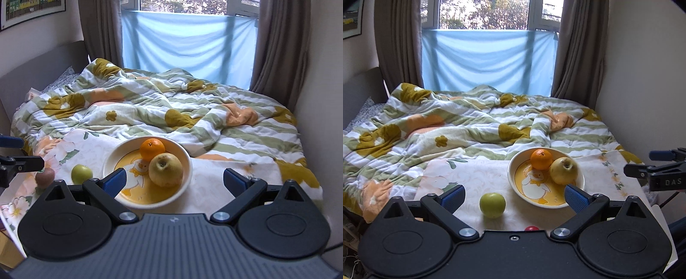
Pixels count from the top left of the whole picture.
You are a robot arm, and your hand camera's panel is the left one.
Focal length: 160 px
Query: Work out how much farther pixel (256, 64) lies from the camera than pixel (277, 137) does. A rough figure will do. Tell me briefly.
Result: Just about 408 millimetres.
Query: Compute the depth of the brown kiwi near (45, 175) in camera coordinates. A rough figure will do. Tell me briefly.
Result: 287 millimetres, roughly.
Query: Which is nearer to the camera, would you say: pixel (286, 71) or pixel (79, 131)? Tell me briefly.
Result: Pixel (79, 131) is nearer the lens.
